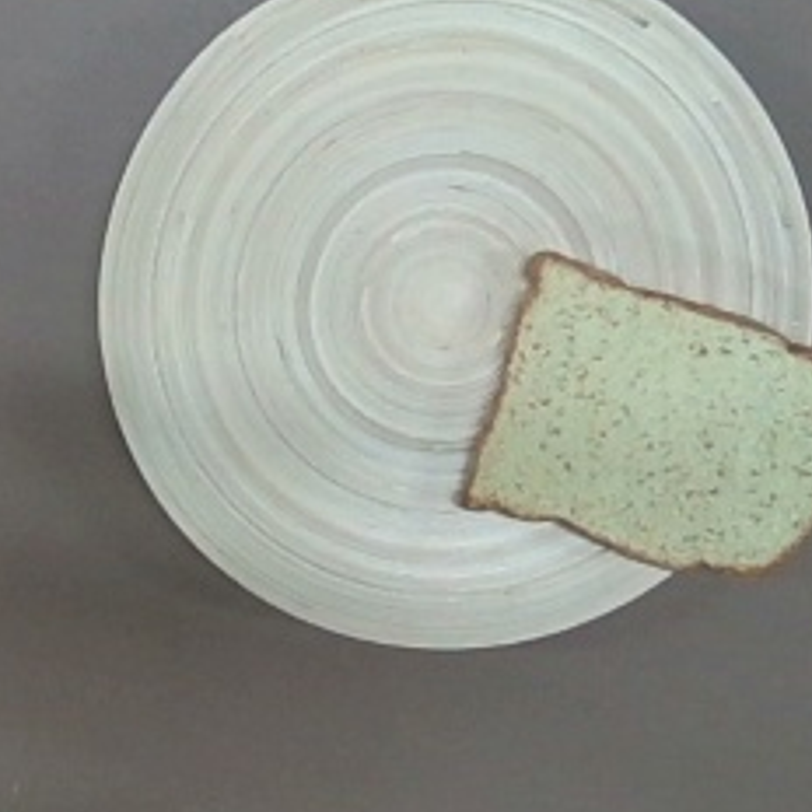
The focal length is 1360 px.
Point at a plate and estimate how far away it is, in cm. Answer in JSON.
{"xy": [355, 341], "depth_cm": 59.7}
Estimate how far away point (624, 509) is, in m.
0.566
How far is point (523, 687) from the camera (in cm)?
63.4
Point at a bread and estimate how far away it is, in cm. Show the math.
Pixel: (659, 421)
Edges: (627, 554), (706, 307)
Span in the image = √((706 − 627)² + (554 − 307)²) = 259 px
Actual span ≈ 10.7 cm
Depth = focal length × actual span ÷ span in the image = 1360 × 10.7 ÷ 259 = 56.2 cm
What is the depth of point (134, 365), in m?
0.582
